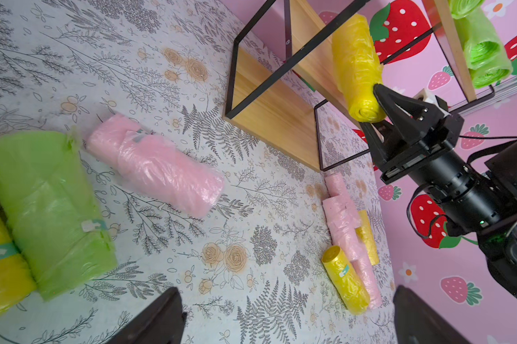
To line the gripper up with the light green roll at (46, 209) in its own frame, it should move 200 mm left and 23 mm down.
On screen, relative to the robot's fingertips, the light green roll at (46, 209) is higher.
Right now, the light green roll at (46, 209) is 220 mm from the gripper tips.
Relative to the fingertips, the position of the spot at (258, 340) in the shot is lower.
